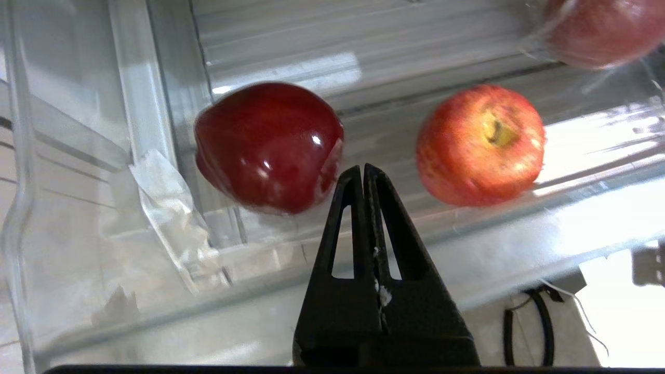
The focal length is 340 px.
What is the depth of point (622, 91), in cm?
28.9
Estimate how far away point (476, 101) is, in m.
0.19
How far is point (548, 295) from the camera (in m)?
1.07
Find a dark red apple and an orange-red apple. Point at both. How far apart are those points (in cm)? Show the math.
Dark red apple: pixel (269, 146), depth ≈ 17.7 cm
Orange-red apple: pixel (480, 144), depth ≈ 18.6 cm
Offset across the image ≈ 11.4 cm
Depth offset = 18.6 - 17.7 = 0.9 cm
Total distance = √(offset across the image² + depth offset²) = √(11.4² + 0.9²) = 11.4 cm
